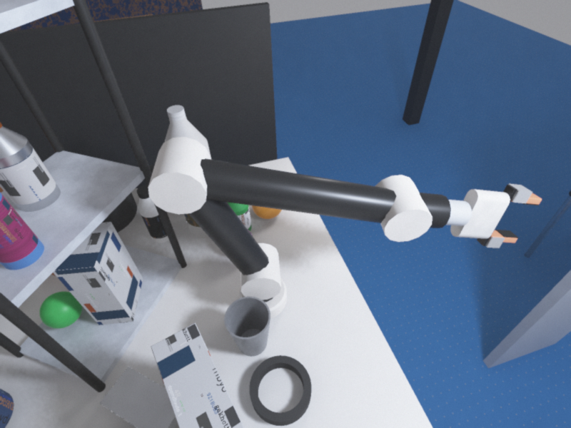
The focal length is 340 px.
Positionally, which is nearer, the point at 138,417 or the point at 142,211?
the point at 138,417

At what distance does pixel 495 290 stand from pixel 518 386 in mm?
457

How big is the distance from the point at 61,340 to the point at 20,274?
27.4 cm

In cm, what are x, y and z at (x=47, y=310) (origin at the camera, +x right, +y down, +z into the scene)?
(-42.1, 17.1, 60.7)

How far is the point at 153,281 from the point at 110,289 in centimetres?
14.3

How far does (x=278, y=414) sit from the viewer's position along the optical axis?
53.0cm

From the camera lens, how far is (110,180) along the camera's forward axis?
55.2 centimetres

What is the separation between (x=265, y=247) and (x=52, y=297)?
0.396 m

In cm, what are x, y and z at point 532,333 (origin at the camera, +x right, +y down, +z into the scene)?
(89.6, 43.3, 124.3)

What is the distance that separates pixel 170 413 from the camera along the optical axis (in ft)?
1.757

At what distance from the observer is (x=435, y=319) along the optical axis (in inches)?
62.97

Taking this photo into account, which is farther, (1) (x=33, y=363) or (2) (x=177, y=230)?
(2) (x=177, y=230)

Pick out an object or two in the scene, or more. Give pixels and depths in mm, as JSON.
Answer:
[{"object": "ball", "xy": [60, 310], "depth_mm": 611}, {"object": "bottle", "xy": [150, 216], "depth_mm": 748}, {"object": "cup", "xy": [248, 324], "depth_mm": 640}]

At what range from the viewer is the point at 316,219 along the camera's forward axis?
2.795ft

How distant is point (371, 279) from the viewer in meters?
1.762

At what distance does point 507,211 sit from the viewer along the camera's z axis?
2.075 meters

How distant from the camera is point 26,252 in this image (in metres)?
0.425

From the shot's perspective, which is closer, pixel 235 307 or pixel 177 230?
pixel 235 307
